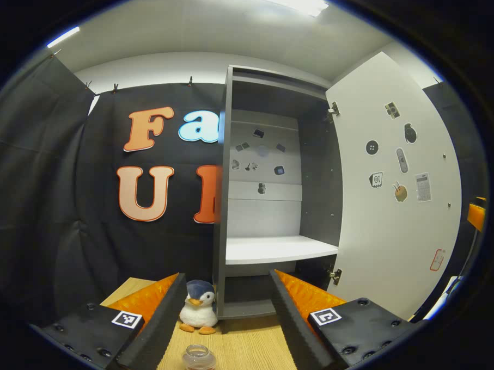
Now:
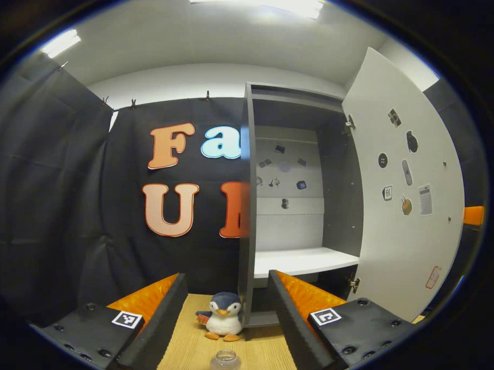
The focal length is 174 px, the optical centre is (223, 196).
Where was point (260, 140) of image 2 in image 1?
[238, 124]
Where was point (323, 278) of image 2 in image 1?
[301, 269]
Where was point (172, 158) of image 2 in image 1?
[149, 140]
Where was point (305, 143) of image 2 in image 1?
[286, 130]
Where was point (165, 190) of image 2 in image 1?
[140, 173]
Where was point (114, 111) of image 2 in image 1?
[95, 95]
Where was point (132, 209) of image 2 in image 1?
[105, 193]
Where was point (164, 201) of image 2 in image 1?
[138, 184]
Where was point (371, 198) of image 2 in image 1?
[354, 185]
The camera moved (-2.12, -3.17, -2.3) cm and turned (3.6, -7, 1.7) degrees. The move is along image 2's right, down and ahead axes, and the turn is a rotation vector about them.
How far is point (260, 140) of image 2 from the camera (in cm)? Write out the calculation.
In image 1: (238, 124)
Lens distortion: too large to triangulate
Depth ≈ 75.2 cm
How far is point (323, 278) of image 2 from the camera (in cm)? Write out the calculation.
In image 1: (301, 269)
Lens distortion: too large to triangulate
Depth ≈ 56.7 cm
